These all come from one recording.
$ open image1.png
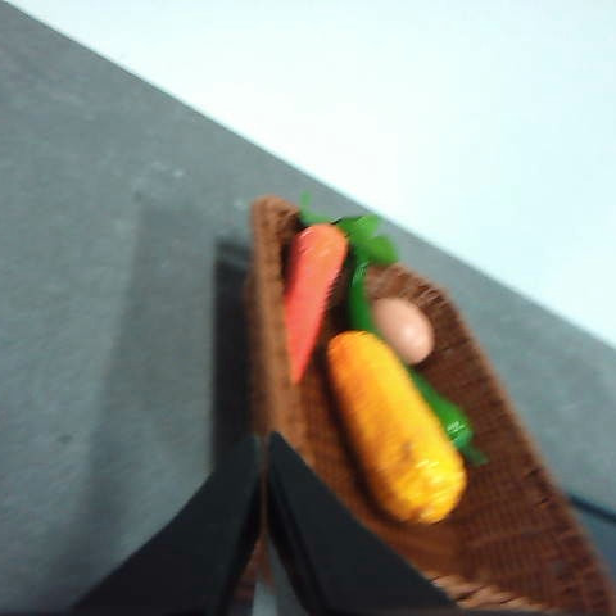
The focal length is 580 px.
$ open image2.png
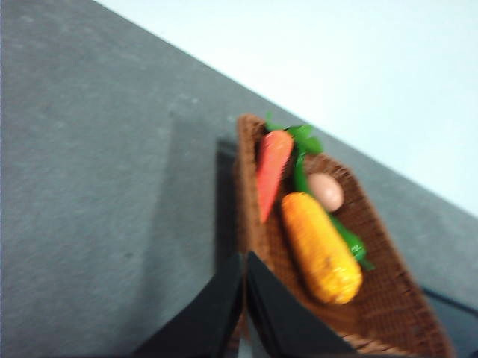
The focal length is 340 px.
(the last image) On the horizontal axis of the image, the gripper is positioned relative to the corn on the left.
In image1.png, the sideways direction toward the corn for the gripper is right.
